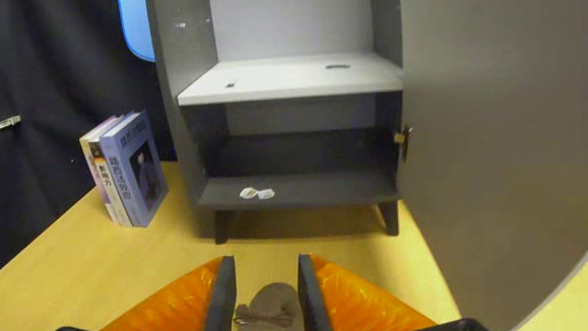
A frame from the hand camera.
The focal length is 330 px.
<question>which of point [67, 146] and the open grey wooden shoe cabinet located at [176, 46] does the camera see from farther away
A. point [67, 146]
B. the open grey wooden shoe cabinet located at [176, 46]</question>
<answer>A.</answer>
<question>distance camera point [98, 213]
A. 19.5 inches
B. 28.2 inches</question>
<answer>B.</answer>
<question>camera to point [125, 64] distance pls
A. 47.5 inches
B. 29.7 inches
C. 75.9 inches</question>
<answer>B.</answer>
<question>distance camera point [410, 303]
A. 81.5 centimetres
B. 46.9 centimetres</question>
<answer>B.</answer>
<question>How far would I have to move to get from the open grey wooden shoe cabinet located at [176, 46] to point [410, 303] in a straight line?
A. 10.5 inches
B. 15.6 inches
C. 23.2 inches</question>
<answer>C.</answer>
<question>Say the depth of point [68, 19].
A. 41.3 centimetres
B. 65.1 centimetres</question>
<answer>B.</answer>
